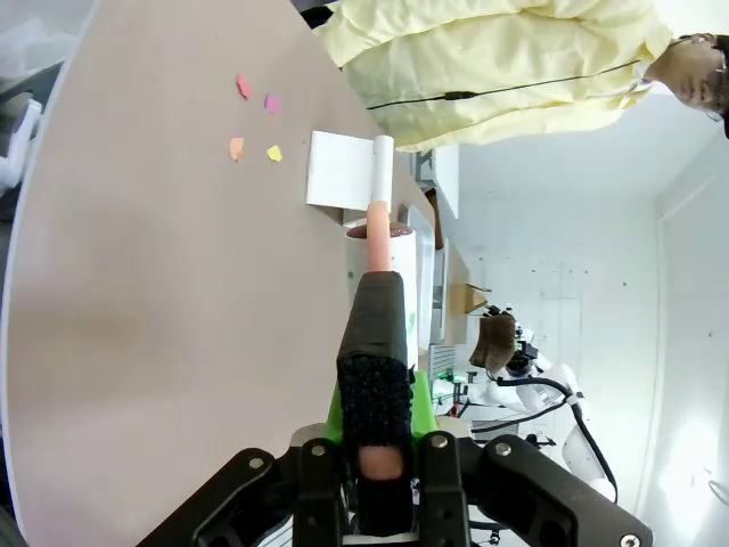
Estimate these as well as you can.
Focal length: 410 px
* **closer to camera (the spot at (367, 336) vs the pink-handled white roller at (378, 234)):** The spot at (367, 336)
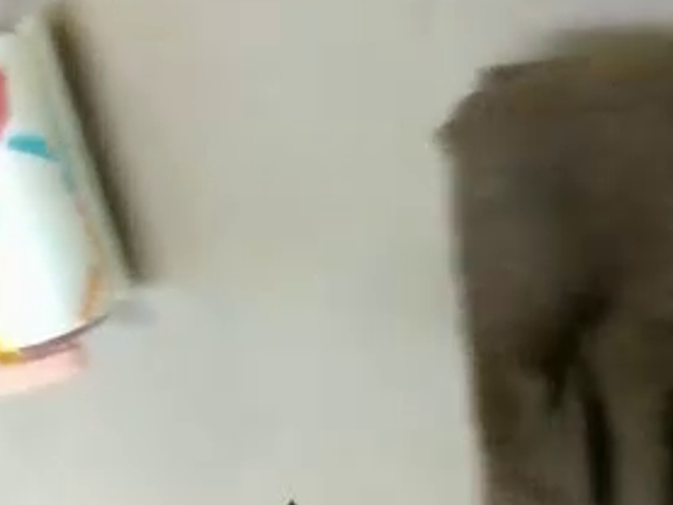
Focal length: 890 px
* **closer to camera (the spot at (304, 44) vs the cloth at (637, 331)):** The cloth at (637, 331)
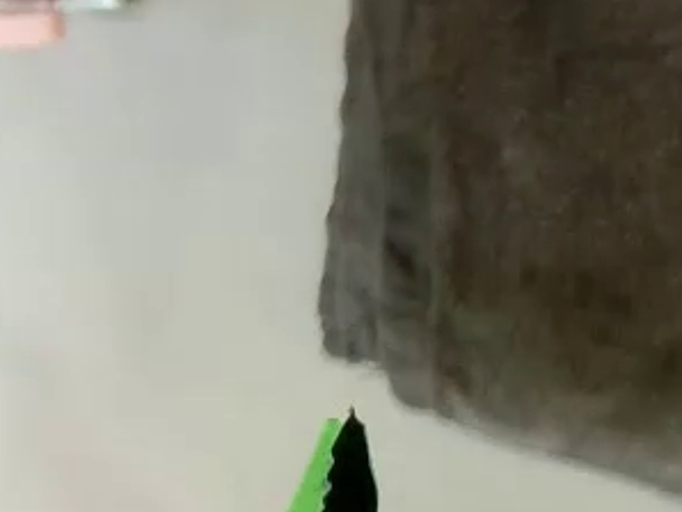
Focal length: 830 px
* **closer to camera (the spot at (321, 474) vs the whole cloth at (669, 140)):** The spot at (321, 474)
